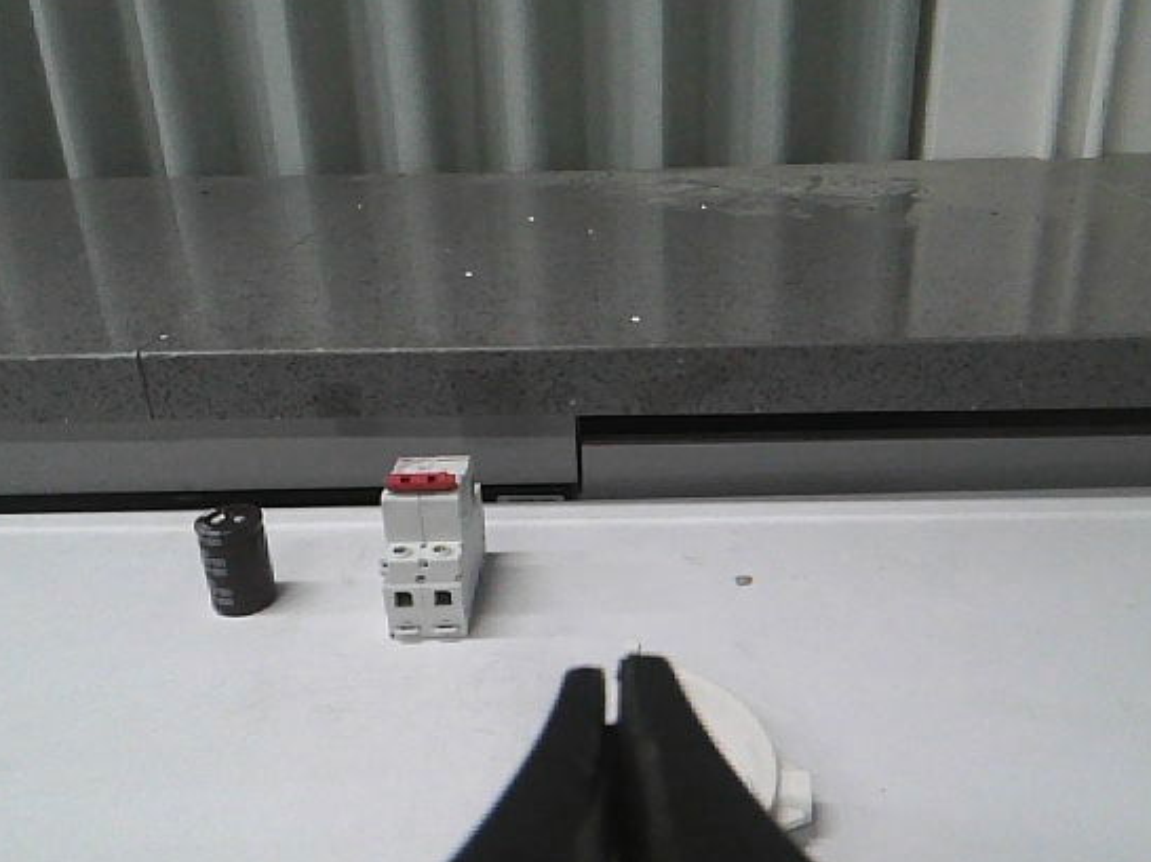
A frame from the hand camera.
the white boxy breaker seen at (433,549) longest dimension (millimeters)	83
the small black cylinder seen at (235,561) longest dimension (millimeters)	53
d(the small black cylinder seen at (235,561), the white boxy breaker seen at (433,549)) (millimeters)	100
